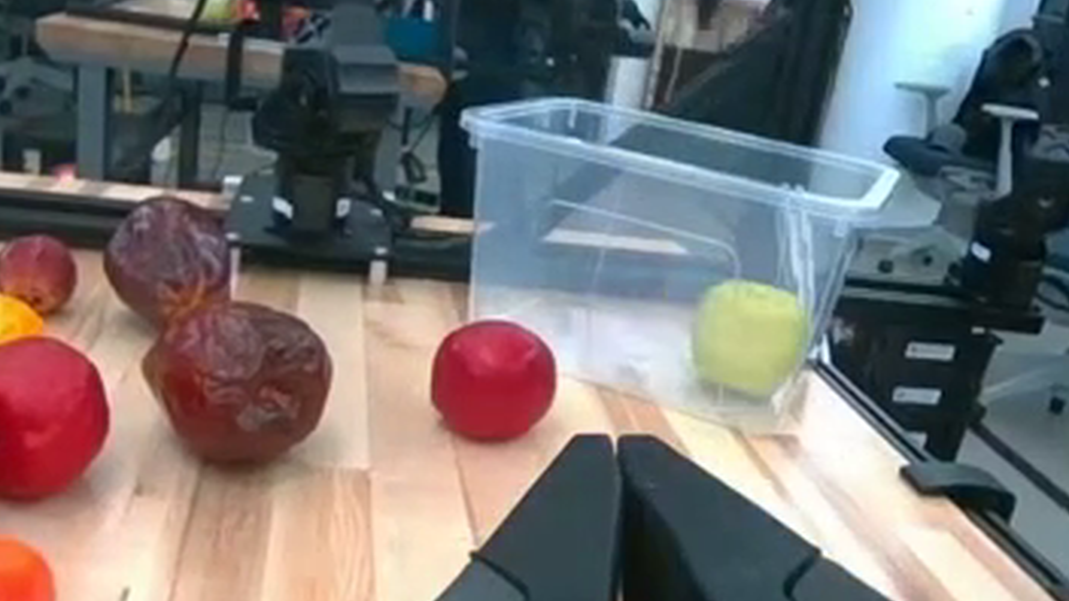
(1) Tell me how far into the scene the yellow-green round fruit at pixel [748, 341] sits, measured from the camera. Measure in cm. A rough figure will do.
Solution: 57 cm
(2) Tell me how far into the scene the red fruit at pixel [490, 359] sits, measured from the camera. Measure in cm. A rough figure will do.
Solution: 52 cm
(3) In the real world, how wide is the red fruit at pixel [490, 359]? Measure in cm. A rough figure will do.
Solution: 6 cm
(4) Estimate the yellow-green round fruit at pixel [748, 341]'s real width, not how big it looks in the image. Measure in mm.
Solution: 63 mm
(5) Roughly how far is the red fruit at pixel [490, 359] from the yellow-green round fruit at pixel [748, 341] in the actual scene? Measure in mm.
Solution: 159 mm
